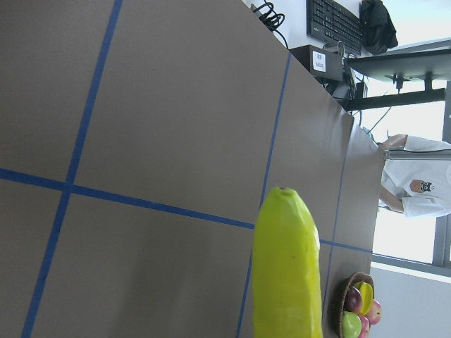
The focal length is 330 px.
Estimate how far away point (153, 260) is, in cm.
47.5
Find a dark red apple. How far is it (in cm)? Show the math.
Location: (353, 299)
Endpoints: (350, 311), (357, 289)
Apparent size = sqrt((357 - 350)^2 + (311 - 289)^2) = 23 px
Physical size ≈ 7.1 cm
Distance = focal length * physical size / apparent size = 330 * 7.1 / 23 = 101.9 cm
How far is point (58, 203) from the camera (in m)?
0.372
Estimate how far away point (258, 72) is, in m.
0.650
